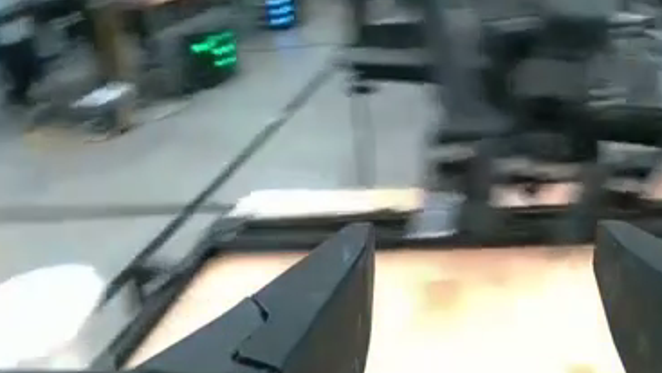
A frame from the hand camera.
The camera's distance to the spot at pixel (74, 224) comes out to 3.04 m.
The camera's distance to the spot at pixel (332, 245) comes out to 0.10 m.
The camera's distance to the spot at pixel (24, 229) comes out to 3.07 m.
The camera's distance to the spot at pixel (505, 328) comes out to 0.58 m.
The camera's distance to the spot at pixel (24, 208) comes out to 3.30 m.
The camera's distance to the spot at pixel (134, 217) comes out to 3.00 m.
